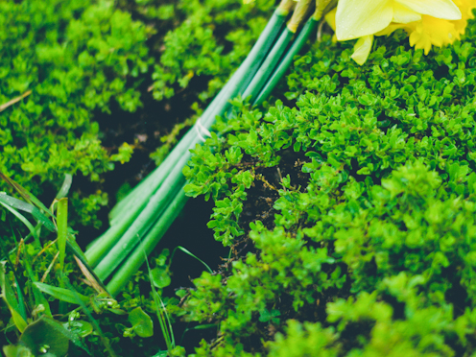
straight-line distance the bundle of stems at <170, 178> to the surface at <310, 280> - 4.1 inches.
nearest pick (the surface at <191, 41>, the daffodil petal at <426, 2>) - The daffodil petal at <426, 2>.
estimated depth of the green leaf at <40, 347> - 10.6 inches.
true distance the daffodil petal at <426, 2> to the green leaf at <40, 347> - 10.3 inches.
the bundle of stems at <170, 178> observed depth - 12.0 inches.
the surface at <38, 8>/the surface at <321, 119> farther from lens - The surface at <38, 8>.
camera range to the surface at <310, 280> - 9.6 inches.
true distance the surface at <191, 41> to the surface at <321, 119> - 4.7 inches.
